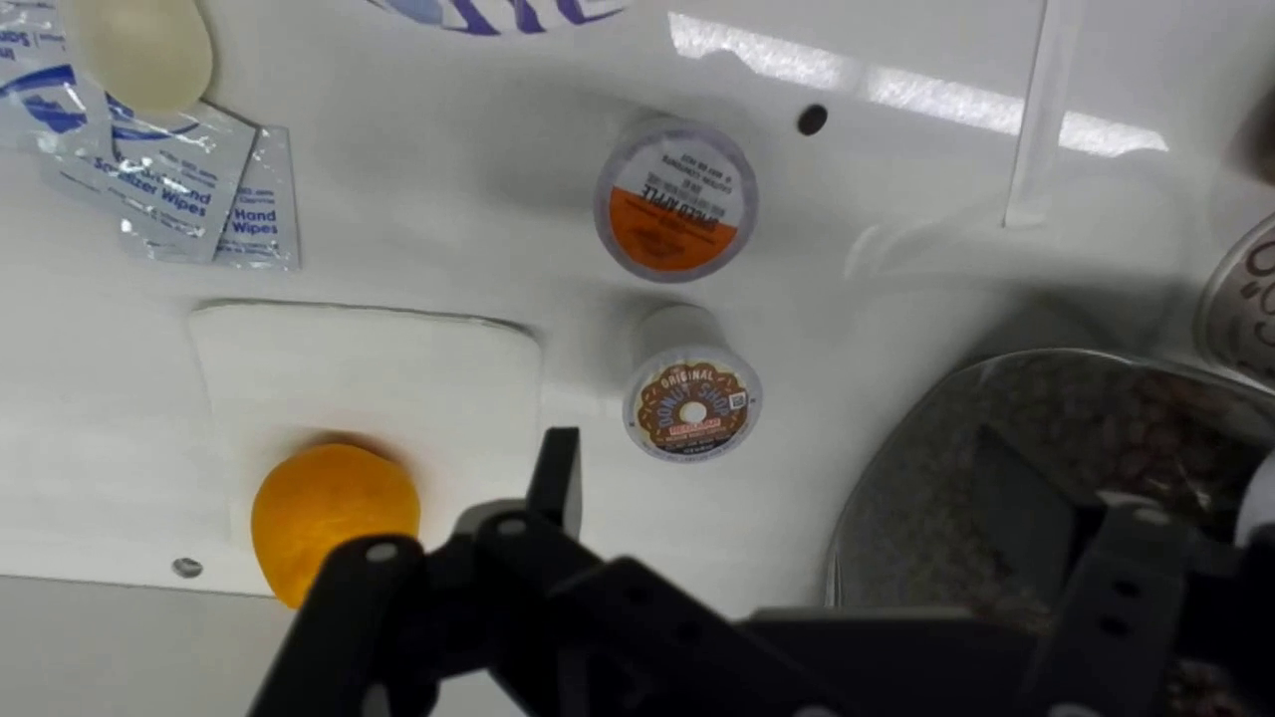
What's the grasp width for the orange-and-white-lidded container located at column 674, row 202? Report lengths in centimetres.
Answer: Around 5.0 centimetres
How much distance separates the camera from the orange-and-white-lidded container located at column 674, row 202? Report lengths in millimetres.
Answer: Around 219 millimetres
